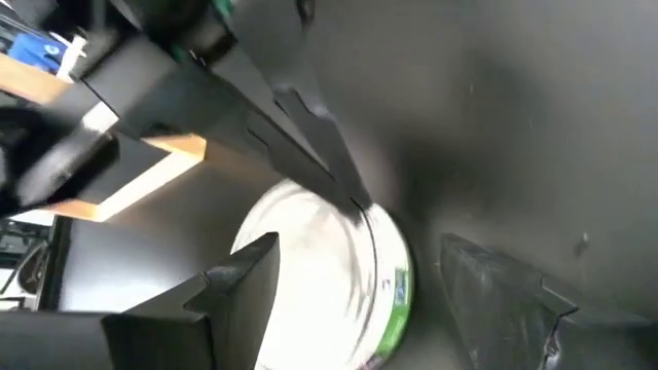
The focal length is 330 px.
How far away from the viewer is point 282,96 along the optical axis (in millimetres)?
104

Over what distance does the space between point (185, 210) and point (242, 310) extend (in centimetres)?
24.7

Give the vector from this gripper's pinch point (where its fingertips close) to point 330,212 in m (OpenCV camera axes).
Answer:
(-0.011, -0.009, 0.026)

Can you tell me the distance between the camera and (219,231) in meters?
0.245

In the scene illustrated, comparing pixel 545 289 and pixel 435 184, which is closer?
pixel 545 289

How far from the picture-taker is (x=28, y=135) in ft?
0.315

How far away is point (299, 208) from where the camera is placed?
0.485ft

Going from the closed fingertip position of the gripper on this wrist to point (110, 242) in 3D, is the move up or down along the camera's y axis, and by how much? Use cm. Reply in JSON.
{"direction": "down", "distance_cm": 4.5}

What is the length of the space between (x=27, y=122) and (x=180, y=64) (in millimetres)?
49

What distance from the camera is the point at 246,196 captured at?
23.5 cm

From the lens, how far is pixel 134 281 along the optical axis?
1.033ft

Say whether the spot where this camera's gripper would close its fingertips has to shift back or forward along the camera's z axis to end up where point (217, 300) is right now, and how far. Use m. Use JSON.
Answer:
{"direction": "back", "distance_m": 0.050}

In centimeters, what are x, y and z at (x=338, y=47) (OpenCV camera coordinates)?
(0.4, -9.2, 21.8)

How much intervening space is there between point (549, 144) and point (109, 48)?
148 millimetres

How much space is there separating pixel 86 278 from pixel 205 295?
453 mm

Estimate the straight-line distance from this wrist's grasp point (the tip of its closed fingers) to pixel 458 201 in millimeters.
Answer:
51

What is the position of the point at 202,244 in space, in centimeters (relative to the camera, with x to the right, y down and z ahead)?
(-10.0, 4.3, 25.6)

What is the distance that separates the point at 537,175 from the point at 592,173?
0.016m

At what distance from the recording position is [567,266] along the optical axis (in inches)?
4.19

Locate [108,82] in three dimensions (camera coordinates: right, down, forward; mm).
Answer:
(-65, -31, 96)

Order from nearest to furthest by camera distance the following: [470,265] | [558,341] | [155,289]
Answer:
1. [558,341]
2. [470,265]
3. [155,289]

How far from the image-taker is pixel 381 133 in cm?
17.3

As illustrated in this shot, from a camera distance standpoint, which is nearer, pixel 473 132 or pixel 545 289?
pixel 545 289

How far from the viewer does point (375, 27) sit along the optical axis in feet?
0.659

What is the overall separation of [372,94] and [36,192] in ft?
0.498

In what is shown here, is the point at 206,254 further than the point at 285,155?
Yes

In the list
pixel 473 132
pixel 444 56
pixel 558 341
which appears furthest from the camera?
pixel 444 56
